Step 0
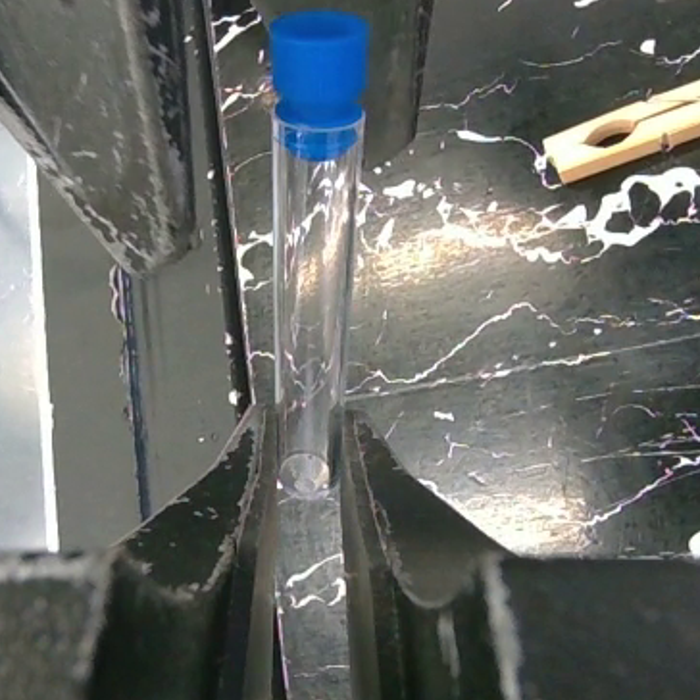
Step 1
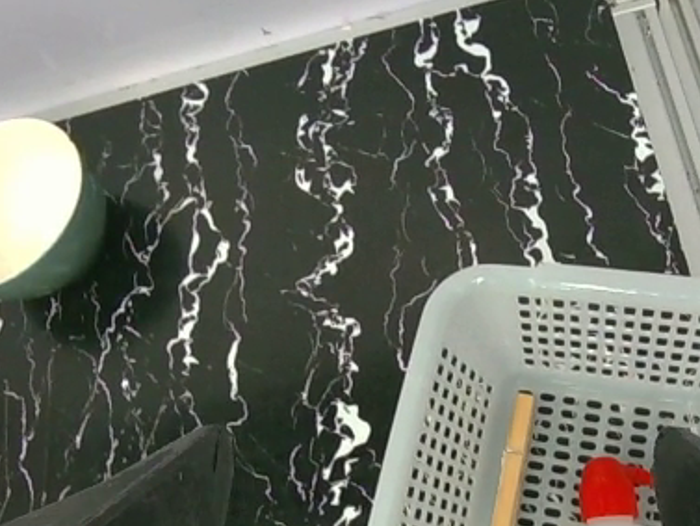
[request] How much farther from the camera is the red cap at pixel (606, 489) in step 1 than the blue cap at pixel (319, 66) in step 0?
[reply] 13.2 inches
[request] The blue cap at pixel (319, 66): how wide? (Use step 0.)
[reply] about 0.5 inches
